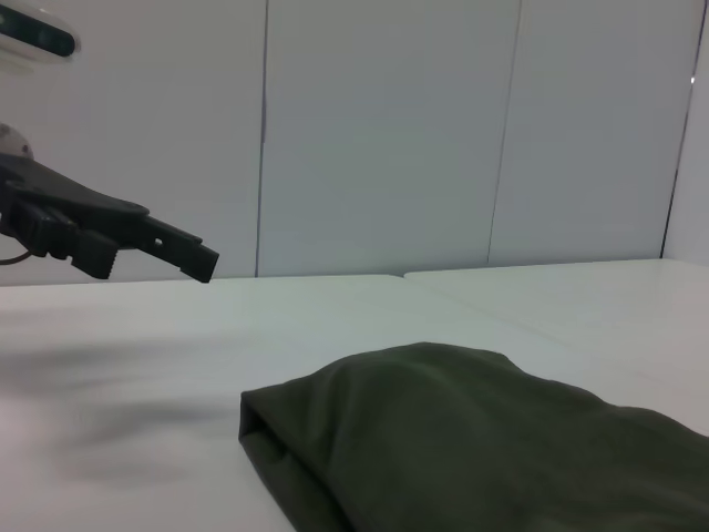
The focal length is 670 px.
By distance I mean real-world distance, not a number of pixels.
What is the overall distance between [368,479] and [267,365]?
0.208m

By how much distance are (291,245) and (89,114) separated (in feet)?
0.945

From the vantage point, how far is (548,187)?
1082mm

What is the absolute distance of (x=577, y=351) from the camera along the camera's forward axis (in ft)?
2.157

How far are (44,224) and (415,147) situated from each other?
0.614 metres

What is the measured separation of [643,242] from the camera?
1.225 meters

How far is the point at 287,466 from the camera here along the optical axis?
382 millimetres

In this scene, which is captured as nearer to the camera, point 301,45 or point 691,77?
point 301,45

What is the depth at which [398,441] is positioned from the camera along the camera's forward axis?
413 mm

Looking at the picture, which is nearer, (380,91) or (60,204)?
(60,204)

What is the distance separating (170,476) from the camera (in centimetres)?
38.1

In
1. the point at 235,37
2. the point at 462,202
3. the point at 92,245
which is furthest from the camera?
the point at 462,202

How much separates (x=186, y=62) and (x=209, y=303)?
0.276 meters

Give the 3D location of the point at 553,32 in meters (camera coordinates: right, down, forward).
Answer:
(0.285, -0.349, 1.005)

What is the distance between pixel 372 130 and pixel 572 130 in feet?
1.198

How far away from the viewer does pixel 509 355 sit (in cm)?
63.1

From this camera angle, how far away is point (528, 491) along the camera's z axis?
1.222ft

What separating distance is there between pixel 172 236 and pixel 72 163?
0.321 metres

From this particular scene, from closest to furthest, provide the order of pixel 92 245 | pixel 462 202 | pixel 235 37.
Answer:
1. pixel 92 245
2. pixel 235 37
3. pixel 462 202

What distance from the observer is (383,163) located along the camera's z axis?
922 mm

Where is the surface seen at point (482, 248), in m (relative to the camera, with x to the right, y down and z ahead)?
(0.189, -0.029, 1.047)

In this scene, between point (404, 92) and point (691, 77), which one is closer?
point (404, 92)

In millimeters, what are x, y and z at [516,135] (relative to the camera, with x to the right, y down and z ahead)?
(236, -200, 1023)
